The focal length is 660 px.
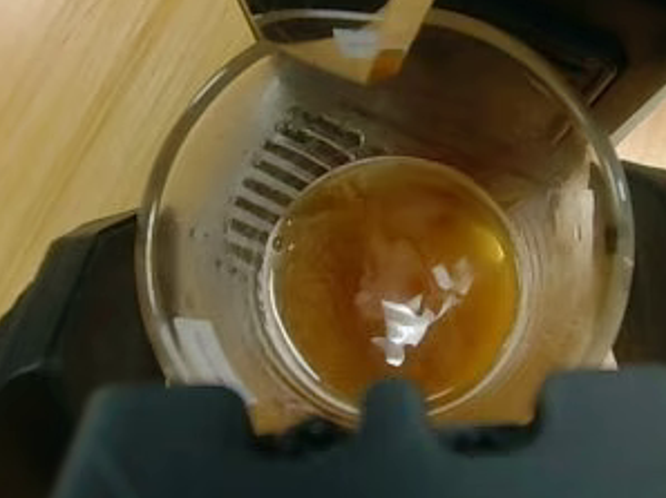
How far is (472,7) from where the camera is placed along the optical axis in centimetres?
9.8

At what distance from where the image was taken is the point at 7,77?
227 millimetres

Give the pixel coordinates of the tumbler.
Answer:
(385, 249)

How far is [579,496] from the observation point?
4.8 cm

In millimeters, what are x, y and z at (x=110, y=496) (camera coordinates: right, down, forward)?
(-17, 19, 52)

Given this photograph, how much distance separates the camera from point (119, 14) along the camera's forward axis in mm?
229

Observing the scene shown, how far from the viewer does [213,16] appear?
227mm

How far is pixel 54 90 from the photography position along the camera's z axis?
0.739ft

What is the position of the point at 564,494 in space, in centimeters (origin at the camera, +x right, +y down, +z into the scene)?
(1.7, 1.8, 4.8)

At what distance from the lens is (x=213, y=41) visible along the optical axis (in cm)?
22.5

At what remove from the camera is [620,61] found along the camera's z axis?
0.098m
